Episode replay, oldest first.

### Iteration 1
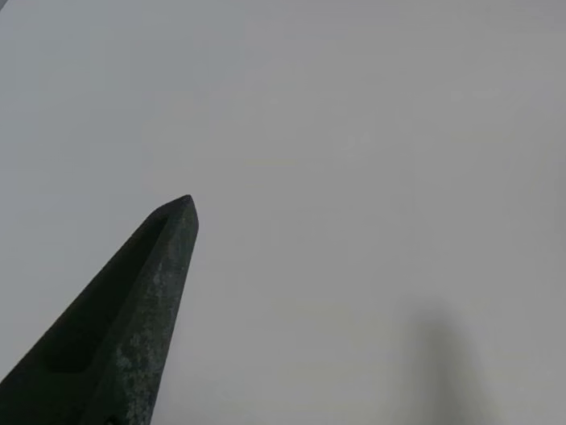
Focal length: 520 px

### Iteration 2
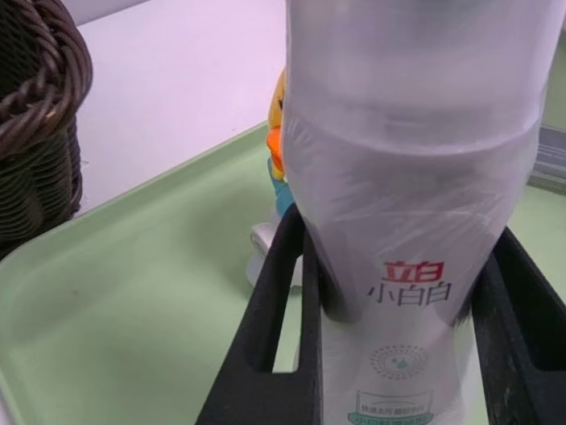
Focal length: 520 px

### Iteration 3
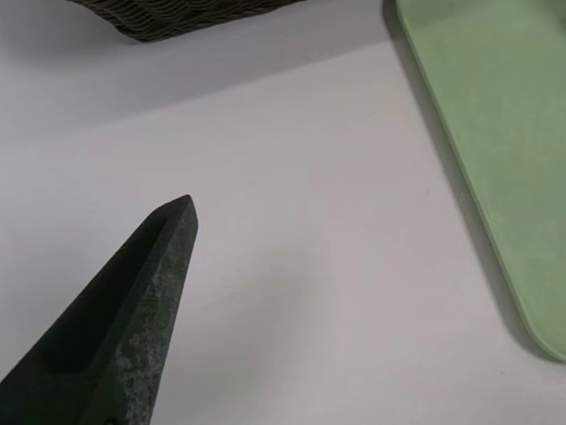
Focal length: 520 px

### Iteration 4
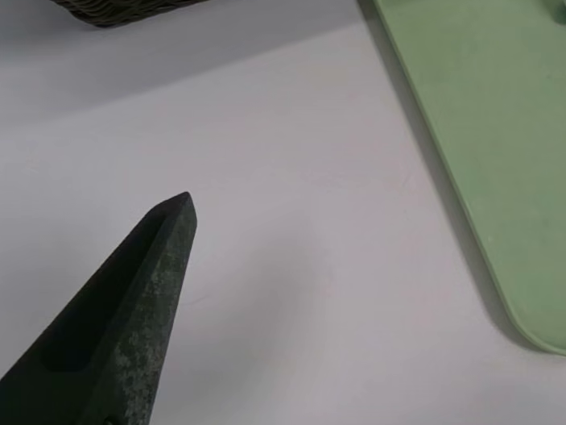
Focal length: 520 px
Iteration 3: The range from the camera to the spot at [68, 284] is 31 centimeters.
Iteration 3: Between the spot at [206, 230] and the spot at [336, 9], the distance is 17 centimeters.
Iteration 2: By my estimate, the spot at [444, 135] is 10 centimeters from the camera.
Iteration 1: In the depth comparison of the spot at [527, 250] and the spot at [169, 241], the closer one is the spot at [169, 241].
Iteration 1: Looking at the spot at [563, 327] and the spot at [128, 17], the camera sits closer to the spot at [563, 327].
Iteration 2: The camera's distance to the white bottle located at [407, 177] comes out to 11 centimeters.
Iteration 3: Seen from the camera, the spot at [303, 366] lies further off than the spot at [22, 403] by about 20 centimeters.
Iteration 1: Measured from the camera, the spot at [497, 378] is 16 centimeters away.
